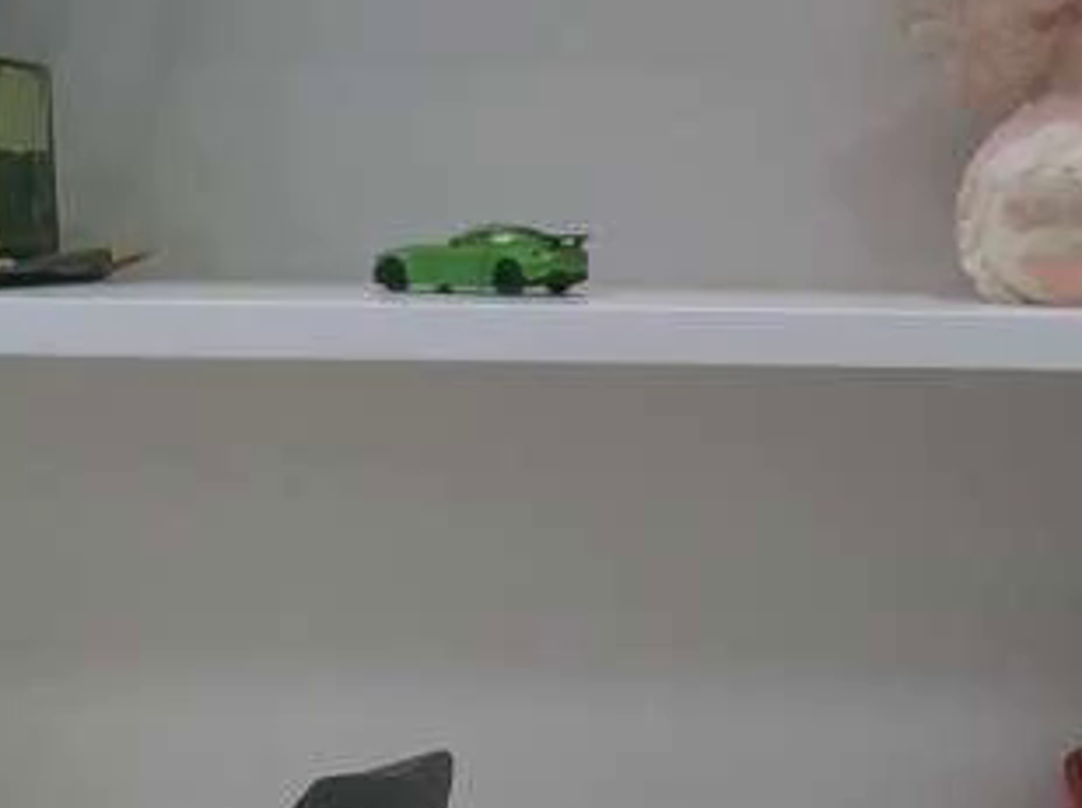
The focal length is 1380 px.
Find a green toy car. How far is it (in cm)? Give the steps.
Location: (509, 260)
Edge pixels: (379, 260), (586, 260)
Apparent size = 586 - 379 = 207 px
Real size ≈ 7.7 cm
Depth = focal length × real size / apparent size = 1380 × 7.7 / 207 = 51.3 cm
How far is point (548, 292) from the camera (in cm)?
49.6
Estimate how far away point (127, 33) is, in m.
0.65
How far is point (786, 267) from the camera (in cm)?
66.5
